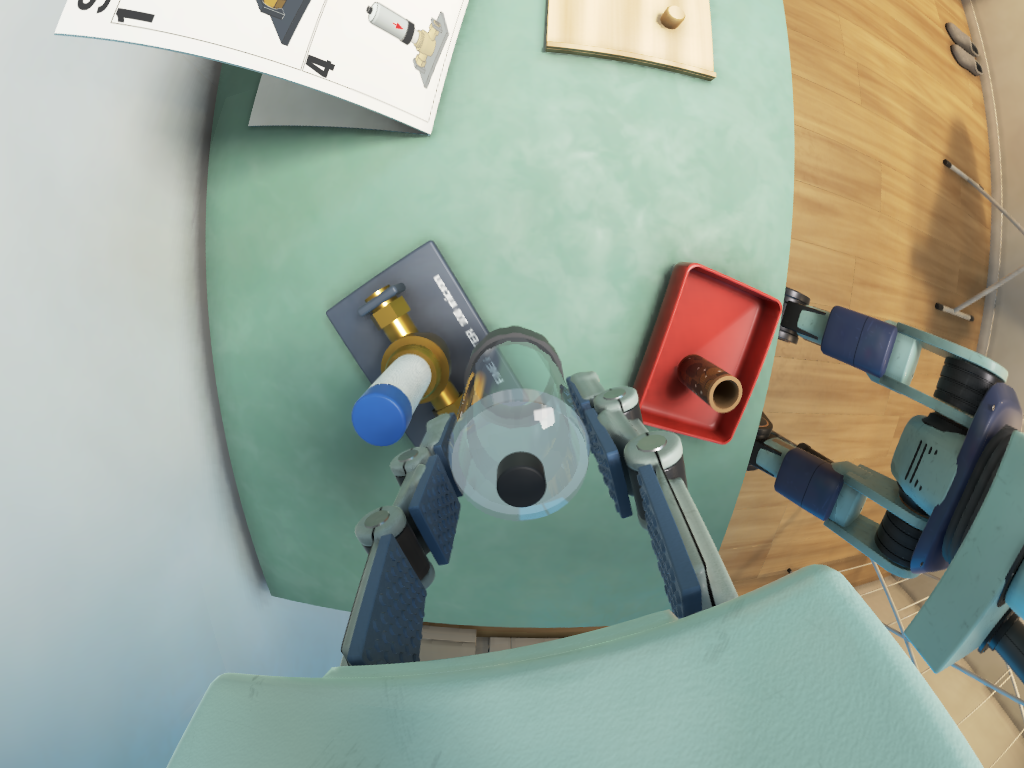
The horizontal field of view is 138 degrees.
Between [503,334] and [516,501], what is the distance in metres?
0.117

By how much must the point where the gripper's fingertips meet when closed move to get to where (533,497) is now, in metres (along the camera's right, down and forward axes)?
(0.004, 0.014, -0.036)

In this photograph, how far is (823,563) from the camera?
1475 millimetres

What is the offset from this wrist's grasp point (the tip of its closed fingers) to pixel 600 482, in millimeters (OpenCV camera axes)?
(89, 80, 256)

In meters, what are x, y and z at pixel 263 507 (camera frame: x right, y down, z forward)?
(-0.300, 0.149, 0.436)

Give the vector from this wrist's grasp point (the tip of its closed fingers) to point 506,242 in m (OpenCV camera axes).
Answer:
(-0.007, -0.144, 0.183)

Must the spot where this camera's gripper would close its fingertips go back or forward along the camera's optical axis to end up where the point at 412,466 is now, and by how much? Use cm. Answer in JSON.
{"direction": "back", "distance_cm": 2.3}

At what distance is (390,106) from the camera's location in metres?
0.268

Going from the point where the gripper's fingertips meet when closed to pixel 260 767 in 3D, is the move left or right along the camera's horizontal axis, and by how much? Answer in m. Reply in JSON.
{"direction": "left", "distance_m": 0.033}

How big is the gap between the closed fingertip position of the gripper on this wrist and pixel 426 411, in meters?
0.234

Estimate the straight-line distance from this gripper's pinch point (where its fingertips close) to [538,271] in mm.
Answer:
227

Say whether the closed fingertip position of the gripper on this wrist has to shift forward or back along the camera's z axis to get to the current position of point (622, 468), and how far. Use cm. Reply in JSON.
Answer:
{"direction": "back", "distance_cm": 5.4}

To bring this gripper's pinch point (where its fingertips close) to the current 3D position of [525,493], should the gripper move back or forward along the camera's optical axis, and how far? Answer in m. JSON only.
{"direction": "back", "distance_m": 0.037}

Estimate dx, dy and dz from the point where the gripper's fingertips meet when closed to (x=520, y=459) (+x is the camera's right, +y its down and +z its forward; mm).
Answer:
(0, 2, -36)

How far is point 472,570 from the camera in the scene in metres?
0.461

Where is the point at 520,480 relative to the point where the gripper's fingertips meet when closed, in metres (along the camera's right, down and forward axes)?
(0.000, 0.008, -0.038)

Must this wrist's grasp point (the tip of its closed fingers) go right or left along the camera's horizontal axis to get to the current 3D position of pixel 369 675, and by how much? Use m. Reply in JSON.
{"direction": "left", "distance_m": 0.023}

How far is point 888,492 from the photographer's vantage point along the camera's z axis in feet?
1.496
